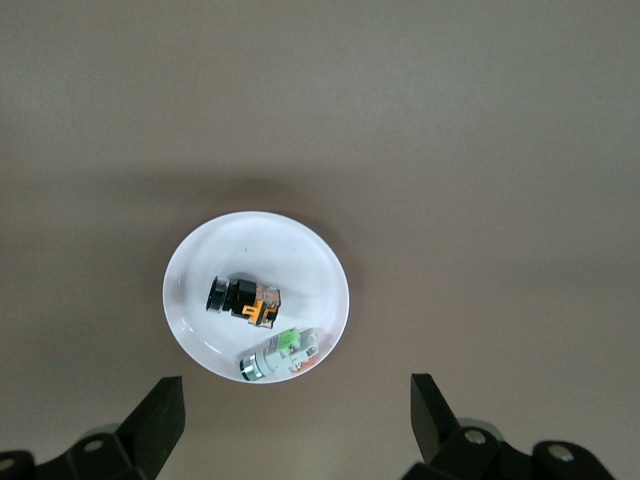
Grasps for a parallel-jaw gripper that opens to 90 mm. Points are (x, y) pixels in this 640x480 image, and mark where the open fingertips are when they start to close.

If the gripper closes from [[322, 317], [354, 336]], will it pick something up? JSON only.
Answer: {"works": true}

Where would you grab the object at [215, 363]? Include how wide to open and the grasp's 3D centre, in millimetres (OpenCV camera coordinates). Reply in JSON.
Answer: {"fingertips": [[318, 318], [357, 332]], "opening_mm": 44, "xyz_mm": [17, 88, 406]}

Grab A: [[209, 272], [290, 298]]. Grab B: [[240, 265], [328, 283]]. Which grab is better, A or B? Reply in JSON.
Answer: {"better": "A", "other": "misses"}

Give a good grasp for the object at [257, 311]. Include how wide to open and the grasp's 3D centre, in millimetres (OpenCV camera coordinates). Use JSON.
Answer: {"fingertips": [[204, 283], [290, 306]], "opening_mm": 89, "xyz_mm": [-75, 53, 389]}

